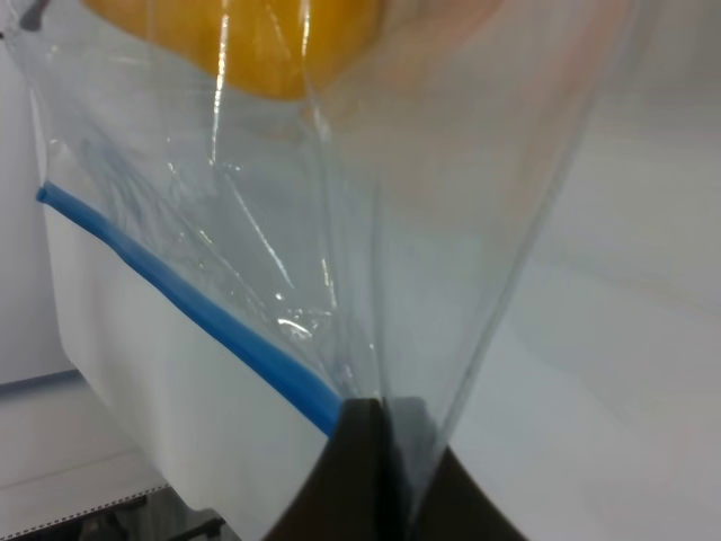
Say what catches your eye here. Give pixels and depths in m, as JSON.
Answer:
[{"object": "blue strip", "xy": [179, 304], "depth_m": 0.398}]

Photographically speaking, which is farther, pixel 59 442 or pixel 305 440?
pixel 59 442

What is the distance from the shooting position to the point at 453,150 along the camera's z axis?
0.679 ft

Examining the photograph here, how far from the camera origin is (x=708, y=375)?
154 mm

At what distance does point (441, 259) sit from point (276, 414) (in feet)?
0.484

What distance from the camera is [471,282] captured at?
0.689 feet

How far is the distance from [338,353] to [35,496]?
96.6cm

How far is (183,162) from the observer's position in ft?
1.200

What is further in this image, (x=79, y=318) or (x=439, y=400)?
(x=79, y=318)

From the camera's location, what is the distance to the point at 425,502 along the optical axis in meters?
0.084

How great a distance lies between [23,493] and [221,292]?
876mm

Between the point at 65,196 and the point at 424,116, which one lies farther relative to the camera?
the point at 65,196

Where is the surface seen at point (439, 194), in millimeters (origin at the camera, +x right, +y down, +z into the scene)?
(26, -25, 215)

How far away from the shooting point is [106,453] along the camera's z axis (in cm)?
109.0

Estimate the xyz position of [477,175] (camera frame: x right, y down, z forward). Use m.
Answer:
(0.035, -0.029, 0.201)

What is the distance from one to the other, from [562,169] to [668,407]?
64 millimetres

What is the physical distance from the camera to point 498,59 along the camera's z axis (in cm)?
18.9

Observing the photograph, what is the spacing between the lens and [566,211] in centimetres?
17.8
